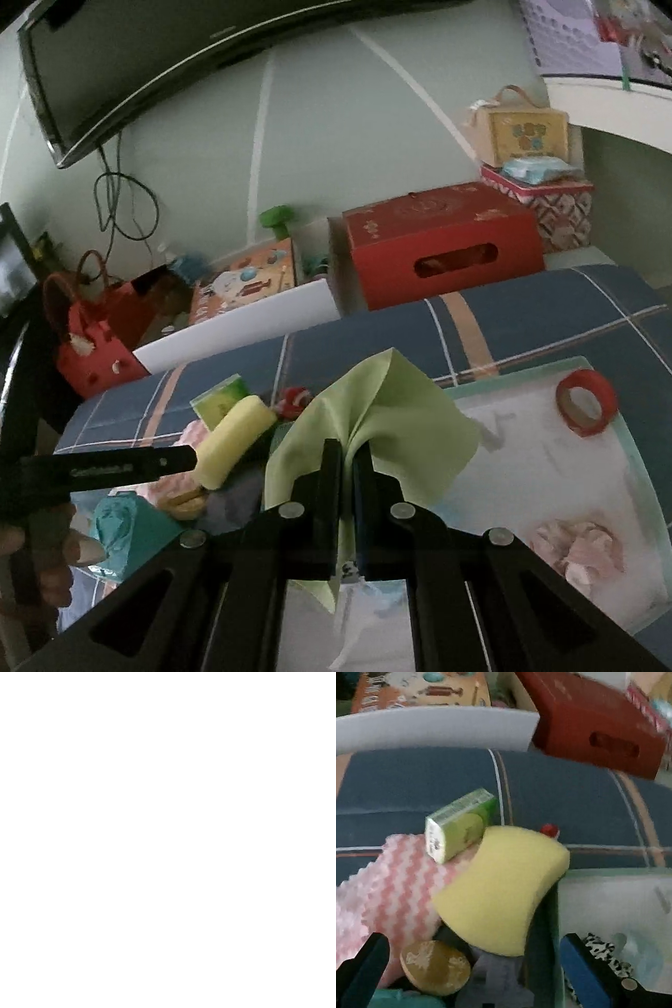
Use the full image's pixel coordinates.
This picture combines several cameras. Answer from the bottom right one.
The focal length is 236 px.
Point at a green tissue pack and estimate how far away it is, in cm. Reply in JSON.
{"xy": [457, 825], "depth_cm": 17.8}
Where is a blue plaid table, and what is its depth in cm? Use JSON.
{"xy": [396, 792], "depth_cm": 24.2}
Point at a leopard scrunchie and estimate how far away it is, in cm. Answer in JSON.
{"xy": [607, 953], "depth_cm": 16.3}
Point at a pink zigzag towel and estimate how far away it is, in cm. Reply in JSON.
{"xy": [365, 911], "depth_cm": 17.9}
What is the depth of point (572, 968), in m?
0.10
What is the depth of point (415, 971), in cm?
14.9
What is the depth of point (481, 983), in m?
0.16
